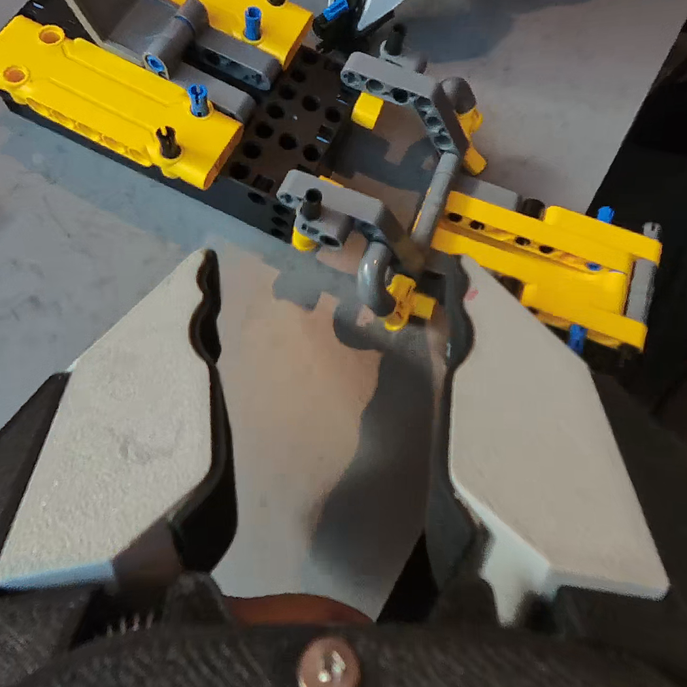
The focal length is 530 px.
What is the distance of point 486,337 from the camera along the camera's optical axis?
99mm

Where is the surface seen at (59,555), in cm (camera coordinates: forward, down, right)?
(6.5, 2.5, -3.4)

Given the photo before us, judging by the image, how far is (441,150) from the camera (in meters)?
0.175

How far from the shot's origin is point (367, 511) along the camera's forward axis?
0.158 meters

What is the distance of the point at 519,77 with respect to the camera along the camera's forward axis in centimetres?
21.3

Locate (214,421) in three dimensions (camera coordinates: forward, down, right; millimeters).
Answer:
(83, 11, -20)

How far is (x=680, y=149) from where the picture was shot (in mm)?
659

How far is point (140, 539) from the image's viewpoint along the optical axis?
6.7cm

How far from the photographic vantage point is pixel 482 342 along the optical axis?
0.099 meters

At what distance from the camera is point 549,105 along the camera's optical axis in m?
0.211

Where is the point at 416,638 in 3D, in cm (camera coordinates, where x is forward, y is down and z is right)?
(5.5, 2.9, 0.7)

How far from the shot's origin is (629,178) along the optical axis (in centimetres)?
31.9
